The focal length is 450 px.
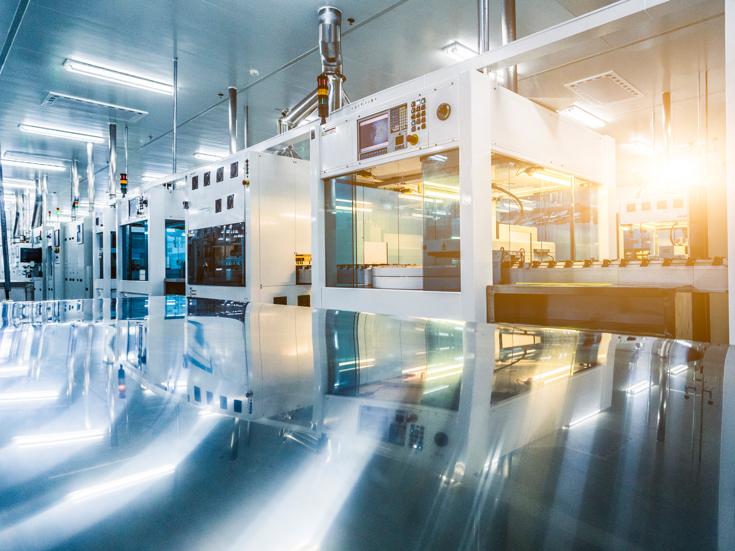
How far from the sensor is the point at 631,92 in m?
6.30

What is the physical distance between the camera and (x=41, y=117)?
25.8 feet

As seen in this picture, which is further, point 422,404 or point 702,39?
point 702,39

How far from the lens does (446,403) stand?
1.89ft

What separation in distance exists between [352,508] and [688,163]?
25.5 feet

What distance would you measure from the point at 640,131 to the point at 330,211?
7264mm

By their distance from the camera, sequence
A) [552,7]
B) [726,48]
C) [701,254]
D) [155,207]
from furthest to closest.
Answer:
[155,207], [552,7], [701,254], [726,48]

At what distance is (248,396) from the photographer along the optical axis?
0.63 meters

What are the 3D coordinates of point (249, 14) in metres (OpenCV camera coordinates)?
(-1.25, -2.78, 4.80)

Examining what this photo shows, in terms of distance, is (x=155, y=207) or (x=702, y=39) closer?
(x=702, y=39)

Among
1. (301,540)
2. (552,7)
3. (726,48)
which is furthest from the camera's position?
(552,7)

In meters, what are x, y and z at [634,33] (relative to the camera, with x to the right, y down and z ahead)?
(1.55, -1.40, 2.53)

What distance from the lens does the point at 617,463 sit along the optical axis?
379mm

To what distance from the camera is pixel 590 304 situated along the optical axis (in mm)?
2769

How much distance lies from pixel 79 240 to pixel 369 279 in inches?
320

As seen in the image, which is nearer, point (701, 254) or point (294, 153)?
point (701, 254)

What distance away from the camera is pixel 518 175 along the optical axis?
347cm

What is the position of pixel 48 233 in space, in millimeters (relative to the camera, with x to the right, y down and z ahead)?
(-8391, -1114, 12051)

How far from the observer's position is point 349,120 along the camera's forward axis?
361 cm

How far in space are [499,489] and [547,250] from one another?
443cm

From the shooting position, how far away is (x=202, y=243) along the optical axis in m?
5.47

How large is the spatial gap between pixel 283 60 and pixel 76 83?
3.16m

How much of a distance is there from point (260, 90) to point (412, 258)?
4063 mm
